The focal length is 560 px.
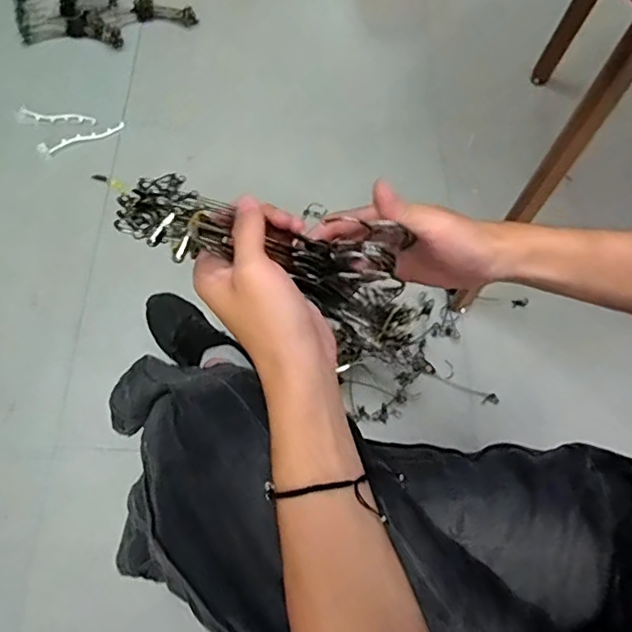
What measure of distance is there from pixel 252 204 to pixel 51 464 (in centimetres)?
92.8

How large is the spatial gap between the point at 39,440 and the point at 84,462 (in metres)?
0.106

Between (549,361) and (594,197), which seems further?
(594,197)

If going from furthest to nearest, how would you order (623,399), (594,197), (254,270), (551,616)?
(594,197) → (623,399) → (551,616) → (254,270)

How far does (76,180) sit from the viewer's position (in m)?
1.236

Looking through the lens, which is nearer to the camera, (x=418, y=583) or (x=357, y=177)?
(x=418, y=583)

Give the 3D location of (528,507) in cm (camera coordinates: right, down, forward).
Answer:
(16.9, 15.1, 47.7)

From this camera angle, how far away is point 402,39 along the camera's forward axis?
1426mm

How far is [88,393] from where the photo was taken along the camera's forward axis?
105.7 cm

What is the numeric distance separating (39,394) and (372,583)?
2.981 feet

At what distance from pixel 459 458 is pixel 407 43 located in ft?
4.036

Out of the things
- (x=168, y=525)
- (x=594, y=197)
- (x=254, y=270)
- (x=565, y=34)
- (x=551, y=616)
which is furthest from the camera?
(x=594, y=197)

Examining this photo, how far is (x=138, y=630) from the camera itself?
123.8cm

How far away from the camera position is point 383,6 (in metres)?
1.468

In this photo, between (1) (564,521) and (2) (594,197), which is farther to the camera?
(2) (594,197)

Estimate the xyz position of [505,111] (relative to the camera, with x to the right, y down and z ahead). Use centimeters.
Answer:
(45.4, -49.5, 134.8)

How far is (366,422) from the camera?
1042mm

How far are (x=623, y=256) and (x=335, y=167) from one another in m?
0.942

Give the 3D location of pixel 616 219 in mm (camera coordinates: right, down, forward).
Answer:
(808, -265, 1557)

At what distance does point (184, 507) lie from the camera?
379mm

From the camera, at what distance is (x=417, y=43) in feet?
4.582

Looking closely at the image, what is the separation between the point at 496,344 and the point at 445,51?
756mm

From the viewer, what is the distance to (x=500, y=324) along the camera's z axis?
3.547 feet
